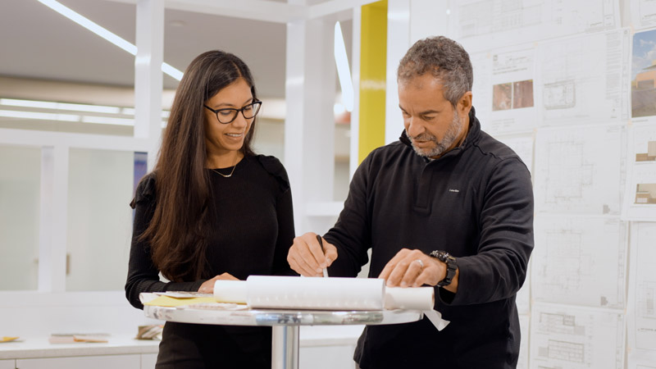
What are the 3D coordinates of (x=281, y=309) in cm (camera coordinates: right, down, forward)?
(-8, 22, 140)

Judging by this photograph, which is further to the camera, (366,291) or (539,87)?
(539,87)

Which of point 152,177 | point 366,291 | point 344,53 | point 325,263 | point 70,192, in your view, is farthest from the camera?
point 70,192

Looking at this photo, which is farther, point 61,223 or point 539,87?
point 61,223

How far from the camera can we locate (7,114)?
28.5ft

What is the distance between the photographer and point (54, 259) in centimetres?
357

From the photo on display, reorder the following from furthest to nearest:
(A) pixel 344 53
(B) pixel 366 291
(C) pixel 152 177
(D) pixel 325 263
1. (A) pixel 344 53
2. (C) pixel 152 177
3. (D) pixel 325 263
4. (B) pixel 366 291

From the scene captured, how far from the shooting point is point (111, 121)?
9.18 meters

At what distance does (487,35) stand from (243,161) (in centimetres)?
130

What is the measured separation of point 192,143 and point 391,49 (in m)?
1.64

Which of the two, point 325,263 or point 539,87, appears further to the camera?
point 539,87

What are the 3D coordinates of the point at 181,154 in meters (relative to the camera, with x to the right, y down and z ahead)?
(-0.39, -0.08, 2.08)

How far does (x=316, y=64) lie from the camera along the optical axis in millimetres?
4188

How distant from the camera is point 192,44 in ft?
21.3

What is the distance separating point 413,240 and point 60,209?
225 centimetres

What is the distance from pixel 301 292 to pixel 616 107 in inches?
62.0

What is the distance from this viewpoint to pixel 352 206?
2.04 meters

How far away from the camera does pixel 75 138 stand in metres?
3.63

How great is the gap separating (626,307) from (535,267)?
373 mm

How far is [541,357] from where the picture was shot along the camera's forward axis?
2750 millimetres

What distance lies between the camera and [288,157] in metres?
4.19

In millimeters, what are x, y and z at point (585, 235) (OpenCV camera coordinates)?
(859, 171, 2604)

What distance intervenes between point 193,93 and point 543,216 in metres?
1.34
